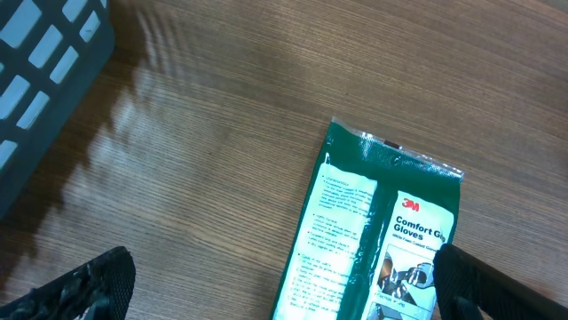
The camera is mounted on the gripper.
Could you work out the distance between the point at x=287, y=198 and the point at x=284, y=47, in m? ~0.148 metres
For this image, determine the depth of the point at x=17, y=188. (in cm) ~21.8 centimetres
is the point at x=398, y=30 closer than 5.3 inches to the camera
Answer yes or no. no
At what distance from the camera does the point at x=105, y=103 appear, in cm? ~24.8 centimetres
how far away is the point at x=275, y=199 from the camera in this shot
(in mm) ~249 millimetres
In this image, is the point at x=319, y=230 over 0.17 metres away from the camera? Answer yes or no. yes
